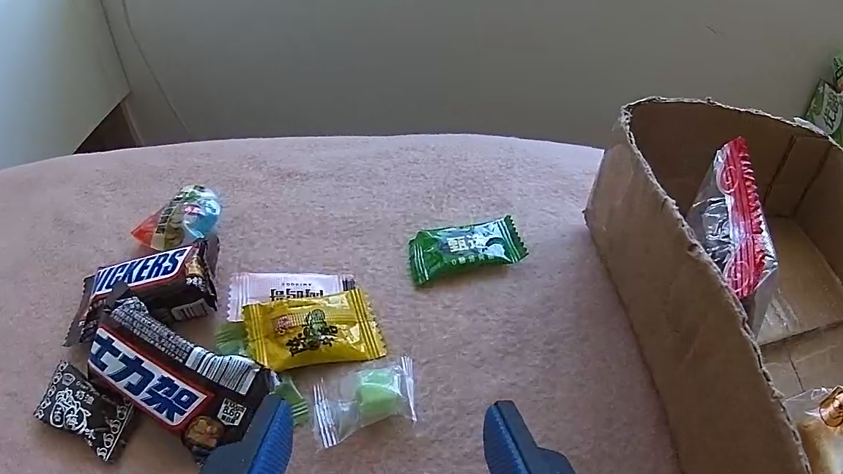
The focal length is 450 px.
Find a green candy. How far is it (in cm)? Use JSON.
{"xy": [452, 250], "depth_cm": 17.6}
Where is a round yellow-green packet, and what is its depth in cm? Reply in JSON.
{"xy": [297, 332], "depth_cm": 15.1}
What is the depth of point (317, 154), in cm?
23.2
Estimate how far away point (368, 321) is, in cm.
16.4
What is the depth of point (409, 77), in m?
0.584
